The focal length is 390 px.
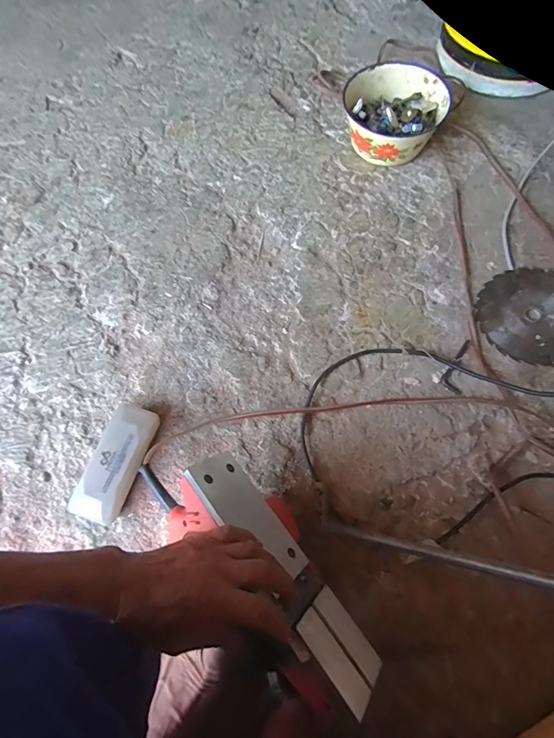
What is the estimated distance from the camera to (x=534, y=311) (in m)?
0.613

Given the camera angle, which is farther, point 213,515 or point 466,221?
point 466,221

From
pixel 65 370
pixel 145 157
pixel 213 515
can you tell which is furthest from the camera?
pixel 145 157

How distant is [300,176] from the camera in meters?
0.749

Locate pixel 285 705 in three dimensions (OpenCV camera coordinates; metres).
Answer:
(0.010, 0.370, 0.433)

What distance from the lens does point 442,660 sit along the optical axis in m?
0.475

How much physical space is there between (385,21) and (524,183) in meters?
0.539

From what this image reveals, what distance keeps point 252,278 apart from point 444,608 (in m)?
0.557

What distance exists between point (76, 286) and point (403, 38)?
2.937 ft

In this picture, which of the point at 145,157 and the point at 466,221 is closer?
the point at 466,221

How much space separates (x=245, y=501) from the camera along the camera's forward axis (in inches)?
17.46

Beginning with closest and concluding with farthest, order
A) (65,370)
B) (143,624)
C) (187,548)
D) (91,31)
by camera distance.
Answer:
(143,624) < (187,548) < (65,370) < (91,31)

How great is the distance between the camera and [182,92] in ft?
2.751

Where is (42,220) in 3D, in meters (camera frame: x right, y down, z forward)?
(-0.431, -0.272, 0.724)

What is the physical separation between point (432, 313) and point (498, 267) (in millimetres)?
144

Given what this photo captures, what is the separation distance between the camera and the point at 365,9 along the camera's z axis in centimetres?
92.1

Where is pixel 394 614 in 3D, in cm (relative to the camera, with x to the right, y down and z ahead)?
(14.7, 30.6, 49.2)

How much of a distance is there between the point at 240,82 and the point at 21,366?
2.365 feet

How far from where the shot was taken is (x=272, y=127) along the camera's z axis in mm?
795

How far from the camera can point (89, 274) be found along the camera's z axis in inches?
26.81

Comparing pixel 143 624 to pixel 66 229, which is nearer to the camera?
pixel 143 624

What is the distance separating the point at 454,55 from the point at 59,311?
902 mm

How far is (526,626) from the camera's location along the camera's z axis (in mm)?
479
